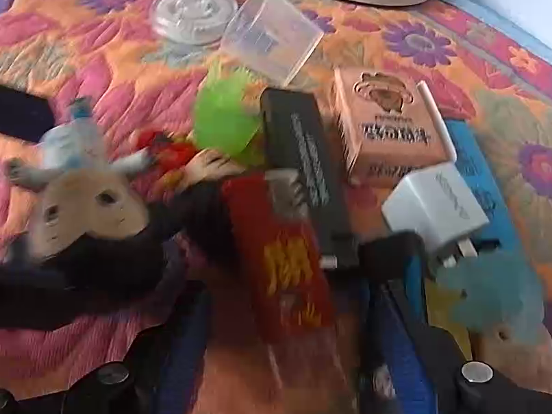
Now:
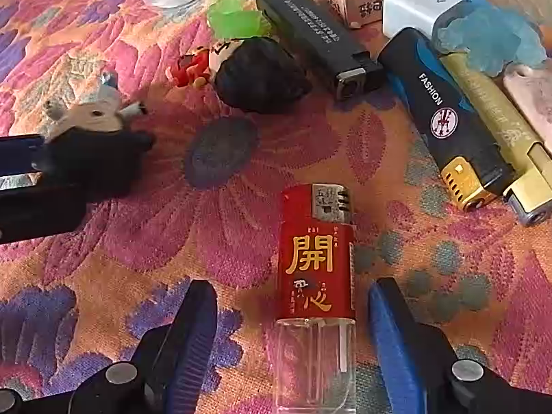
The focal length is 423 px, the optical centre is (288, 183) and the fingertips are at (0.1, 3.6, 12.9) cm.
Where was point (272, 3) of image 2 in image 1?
[277, 109]
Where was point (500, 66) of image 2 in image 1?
[486, 326]
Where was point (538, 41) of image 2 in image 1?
[540, 300]
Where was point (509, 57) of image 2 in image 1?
[500, 320]
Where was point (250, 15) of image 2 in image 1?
[244, 118]
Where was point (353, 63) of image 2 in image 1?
[329, 245]
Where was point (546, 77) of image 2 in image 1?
[526, 349]
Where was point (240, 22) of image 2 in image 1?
[229, 126]
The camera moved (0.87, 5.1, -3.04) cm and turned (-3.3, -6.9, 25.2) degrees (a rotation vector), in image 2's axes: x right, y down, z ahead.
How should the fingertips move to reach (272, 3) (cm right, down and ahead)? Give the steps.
Same point in image 1: (277, 109)
Lens distortion: too large to triangulate
Depth ≈ 19.7 cm
Right of the camera ≈ -0.8 cm
Down from the camera ≈ -9.0 cm
From the fingertips = (right, down, depth) - fingertips = (-0.8, -9.0, 19.7) - (0.1, 3.6, 12.9) = (-0.9, -12.6, 6.8) cm
Between the fingers? no
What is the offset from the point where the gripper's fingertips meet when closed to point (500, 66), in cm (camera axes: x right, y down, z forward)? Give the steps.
Same point in image 1: (486, 326)
Lens distortion: too large to triangulate
Depth ≈ 14.7 cm
Right of the camera ≈ 8.4 cm
Down from the camera ≈ -4.6 cm
From the fingertips = (right, down, depth) - fingertips = (8.4, -4.6, 14.7) - (0.1, 3.6, 12.9) = (8.3, -8.2, 1.8) cm
Between the fingers? no
